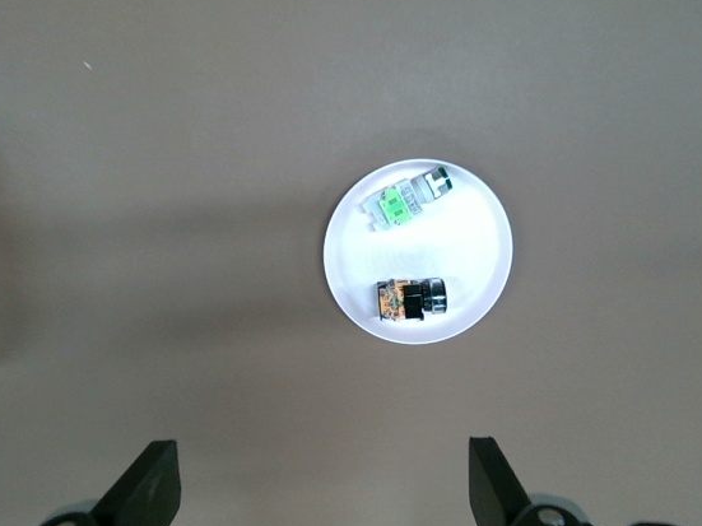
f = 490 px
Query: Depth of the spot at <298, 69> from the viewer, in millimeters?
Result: It's roughly 454 mm from the lens.
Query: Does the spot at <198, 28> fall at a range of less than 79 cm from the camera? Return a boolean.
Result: true
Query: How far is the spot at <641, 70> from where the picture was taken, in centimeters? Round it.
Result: Roughly 46 cm from the viewpoint.
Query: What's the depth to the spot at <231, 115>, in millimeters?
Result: I'd estimate 463 mm.
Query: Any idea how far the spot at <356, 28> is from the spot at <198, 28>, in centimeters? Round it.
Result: About 14 cm.
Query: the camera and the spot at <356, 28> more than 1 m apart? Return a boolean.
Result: false
